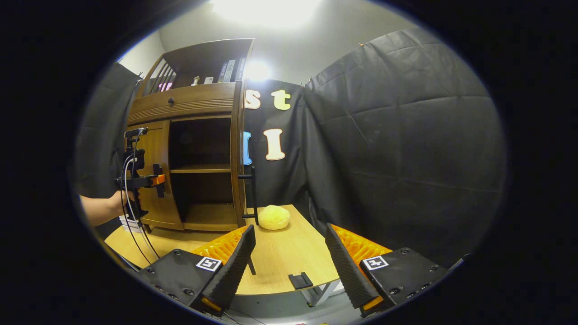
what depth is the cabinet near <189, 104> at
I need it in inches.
That's 15.9 in.
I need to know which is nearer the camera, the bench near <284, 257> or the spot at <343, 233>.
That would be the spot at <343, 233>.
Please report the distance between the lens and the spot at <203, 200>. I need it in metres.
Depth: 0.777 m.
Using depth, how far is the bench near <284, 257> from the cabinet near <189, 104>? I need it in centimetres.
The distance is about 76.8 cm.
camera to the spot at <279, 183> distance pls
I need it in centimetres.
It's 134.2 cm away.
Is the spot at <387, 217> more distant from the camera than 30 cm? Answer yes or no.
Yes
